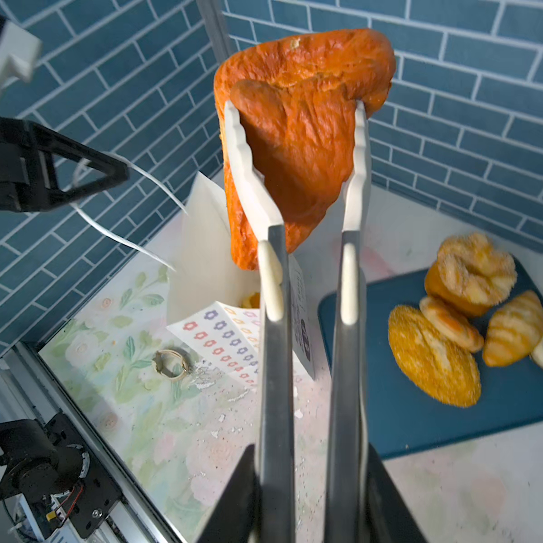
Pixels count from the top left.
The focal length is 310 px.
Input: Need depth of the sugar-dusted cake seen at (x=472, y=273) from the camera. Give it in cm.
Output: 50.4 cm
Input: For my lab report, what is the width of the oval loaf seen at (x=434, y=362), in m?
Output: 0.081 m
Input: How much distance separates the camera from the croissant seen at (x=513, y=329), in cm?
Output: 46.2 cm
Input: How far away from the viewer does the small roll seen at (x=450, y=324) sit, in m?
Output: 0.445 m
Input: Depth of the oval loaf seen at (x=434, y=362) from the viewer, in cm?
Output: 45.4 cm
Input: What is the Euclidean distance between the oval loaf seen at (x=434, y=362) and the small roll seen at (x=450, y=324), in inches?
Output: 2.3 in
